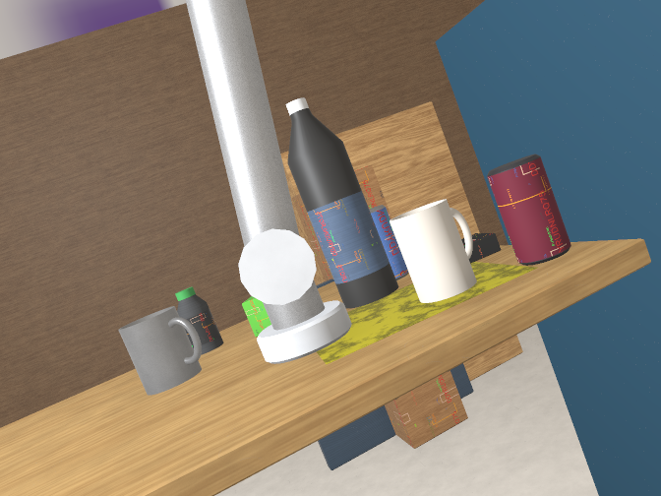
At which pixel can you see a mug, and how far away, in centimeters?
[162, 349], 79.0 centimeters

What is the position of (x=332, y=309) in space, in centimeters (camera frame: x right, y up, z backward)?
(0.3, -7.5, -69.1)

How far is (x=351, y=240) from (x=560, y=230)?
289mm

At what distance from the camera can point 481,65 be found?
1152 mm

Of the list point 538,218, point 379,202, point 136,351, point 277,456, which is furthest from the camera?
point 379,202

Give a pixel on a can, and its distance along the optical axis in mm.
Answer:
[529, 211], 644 mm

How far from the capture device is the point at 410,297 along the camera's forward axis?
0.752 metres

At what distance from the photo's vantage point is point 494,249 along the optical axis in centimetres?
81.9

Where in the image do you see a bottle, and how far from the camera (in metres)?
(199,319), 0.950 metres

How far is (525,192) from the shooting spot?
642mm

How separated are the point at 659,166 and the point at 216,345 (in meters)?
0.758

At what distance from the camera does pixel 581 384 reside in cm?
125.2

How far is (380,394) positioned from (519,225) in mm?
279

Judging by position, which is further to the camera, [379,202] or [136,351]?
[379,202]

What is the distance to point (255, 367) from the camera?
0.717 metres

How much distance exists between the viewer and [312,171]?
807 mm

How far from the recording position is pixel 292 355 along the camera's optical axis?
0.668m

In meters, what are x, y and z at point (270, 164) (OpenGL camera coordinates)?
(-0.070, 0.098, -0.681)

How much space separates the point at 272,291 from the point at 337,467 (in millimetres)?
1624
